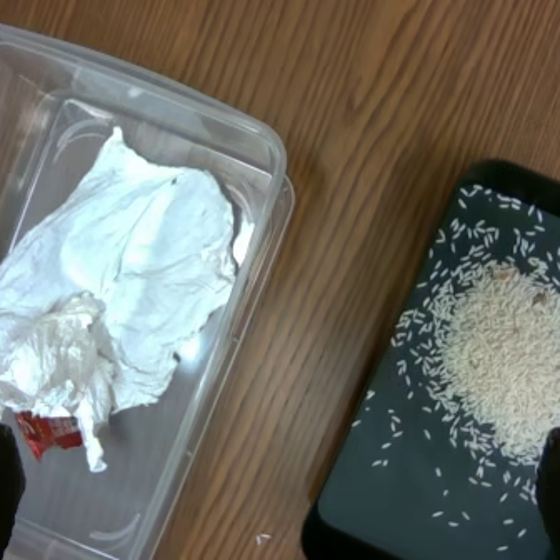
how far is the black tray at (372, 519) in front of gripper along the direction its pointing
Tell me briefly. 18.6 cm ahead.
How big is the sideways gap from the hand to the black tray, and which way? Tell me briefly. Best guess: 6.3 cm right.
